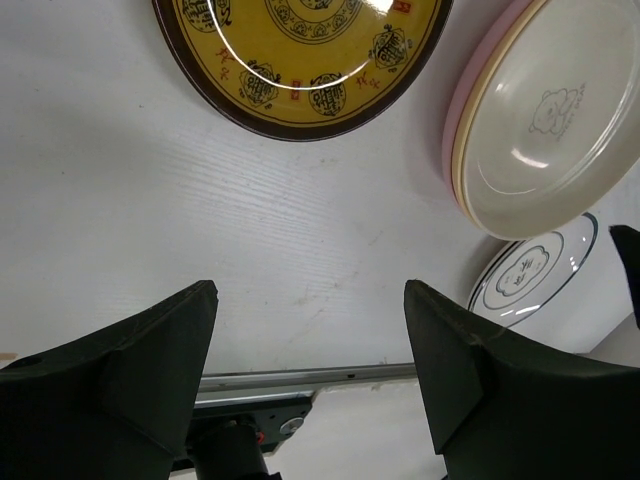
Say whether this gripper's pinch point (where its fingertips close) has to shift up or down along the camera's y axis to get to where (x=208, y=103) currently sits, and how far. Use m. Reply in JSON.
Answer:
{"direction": "up", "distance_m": 0.089}

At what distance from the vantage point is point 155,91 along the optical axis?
186mm

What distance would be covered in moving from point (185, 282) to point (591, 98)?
1.110ft

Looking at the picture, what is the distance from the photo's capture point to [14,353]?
0.240 metres

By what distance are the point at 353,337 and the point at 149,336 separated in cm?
32.5

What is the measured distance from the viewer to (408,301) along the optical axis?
5.61 inches

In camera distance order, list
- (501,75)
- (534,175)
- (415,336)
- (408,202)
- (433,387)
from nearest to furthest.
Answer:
1. (433,387)
2. (415,336)
3. (501,75)
4. (408,202)
5. (534,175)

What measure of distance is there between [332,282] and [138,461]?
0.250 meters

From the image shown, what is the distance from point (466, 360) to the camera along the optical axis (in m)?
0.085

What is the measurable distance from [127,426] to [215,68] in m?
0.157

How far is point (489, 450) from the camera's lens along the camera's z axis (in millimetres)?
76

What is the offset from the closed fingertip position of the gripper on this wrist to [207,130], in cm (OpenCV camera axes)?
(-5.6, -7.8, 5.9)

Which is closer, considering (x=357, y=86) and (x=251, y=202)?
(x=357, y=86)

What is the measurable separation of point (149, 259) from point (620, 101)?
377 mm

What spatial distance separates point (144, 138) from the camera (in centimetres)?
19.7

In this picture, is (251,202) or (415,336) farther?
(251,202)

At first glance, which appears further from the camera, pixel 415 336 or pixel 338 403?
pixel 338 403

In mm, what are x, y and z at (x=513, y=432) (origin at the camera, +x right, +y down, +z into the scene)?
(32, 32, 66)

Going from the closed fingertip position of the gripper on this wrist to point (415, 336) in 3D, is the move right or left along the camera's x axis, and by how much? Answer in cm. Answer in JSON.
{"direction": "right", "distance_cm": 3.7}

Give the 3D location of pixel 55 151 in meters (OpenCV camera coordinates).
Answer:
(-0.127, -0.045, 0.183)

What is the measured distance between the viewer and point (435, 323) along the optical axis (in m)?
0.108

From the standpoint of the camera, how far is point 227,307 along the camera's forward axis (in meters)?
0.297

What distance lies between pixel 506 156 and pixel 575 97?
0.068 metres

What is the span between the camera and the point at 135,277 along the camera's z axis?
0.803 feet

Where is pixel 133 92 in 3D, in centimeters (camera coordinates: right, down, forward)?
(-8.9, -7.2, 18.3)

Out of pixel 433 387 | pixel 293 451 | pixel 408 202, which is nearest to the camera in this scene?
pixel 433 387

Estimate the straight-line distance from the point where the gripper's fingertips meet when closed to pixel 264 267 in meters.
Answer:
0.143
